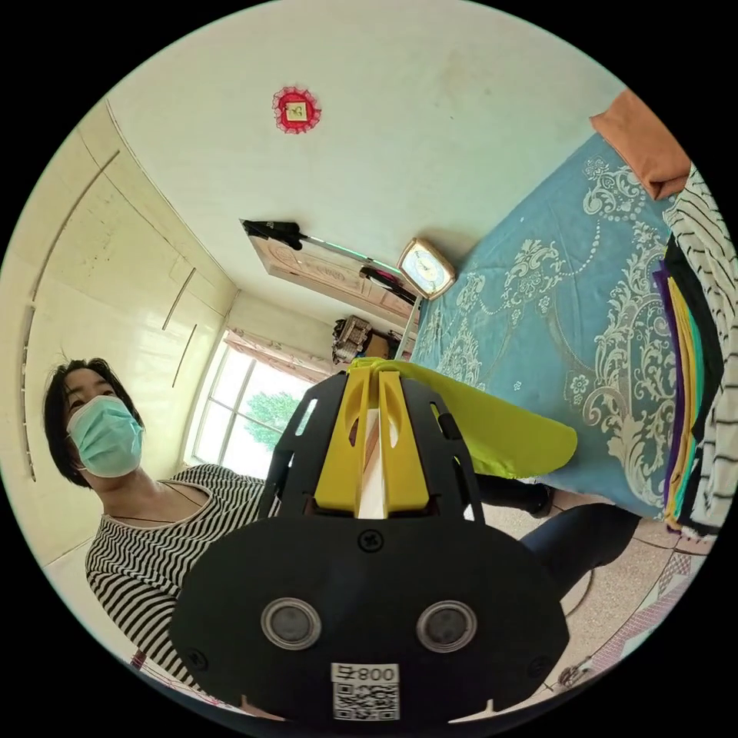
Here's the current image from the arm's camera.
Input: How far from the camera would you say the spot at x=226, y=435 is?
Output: 483.7 cm
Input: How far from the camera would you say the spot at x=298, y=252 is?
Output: 249.8 cm
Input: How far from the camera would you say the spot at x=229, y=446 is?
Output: 485.4 cm
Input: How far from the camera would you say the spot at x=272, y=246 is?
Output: 256.0 cm
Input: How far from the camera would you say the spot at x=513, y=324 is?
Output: 77.1 cm
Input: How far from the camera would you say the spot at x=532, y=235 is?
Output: 74.1 cm
